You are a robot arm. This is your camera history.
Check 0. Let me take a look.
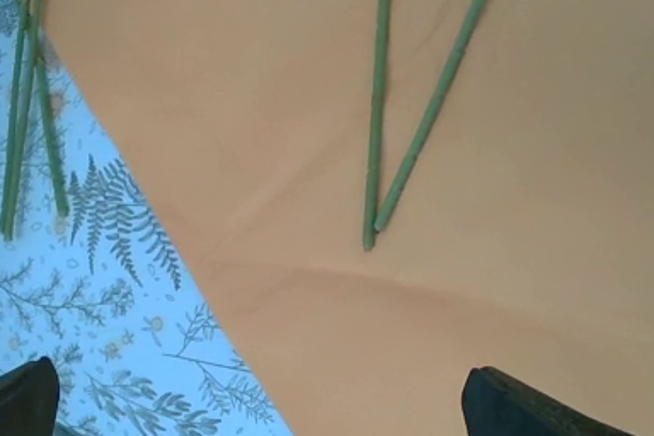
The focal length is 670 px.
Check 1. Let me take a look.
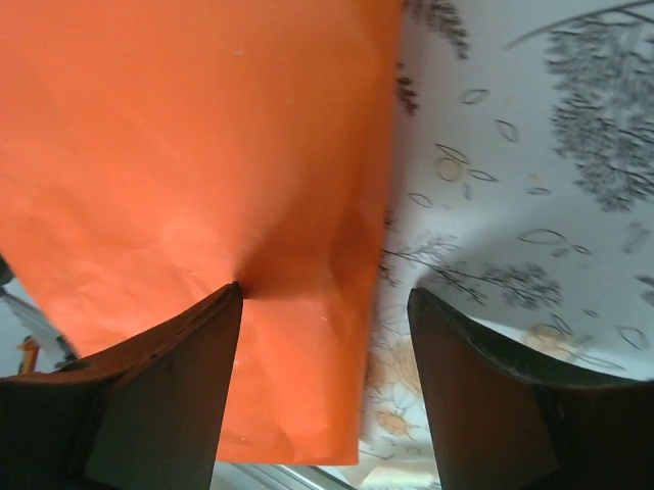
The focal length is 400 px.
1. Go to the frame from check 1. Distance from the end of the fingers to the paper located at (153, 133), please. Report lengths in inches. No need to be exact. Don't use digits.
Three inches
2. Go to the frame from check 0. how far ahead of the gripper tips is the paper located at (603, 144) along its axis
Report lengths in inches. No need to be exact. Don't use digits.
Six inches
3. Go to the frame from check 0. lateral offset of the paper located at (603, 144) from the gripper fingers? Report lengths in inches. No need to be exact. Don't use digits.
Right: six inches
